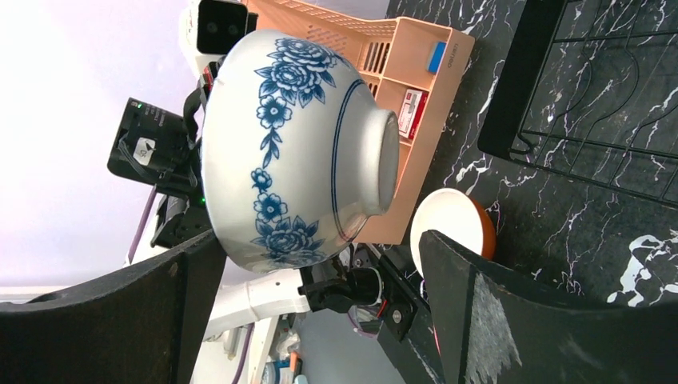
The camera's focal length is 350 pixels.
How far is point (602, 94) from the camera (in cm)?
31.7
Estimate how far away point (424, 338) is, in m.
0.495
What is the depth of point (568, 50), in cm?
35.1
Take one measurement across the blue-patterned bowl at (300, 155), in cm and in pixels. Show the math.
Real size ~ 9.1 cm
Opposite edges: (299, 39), (299, 266)
Size in pixels = 266 - 39 = 227 px
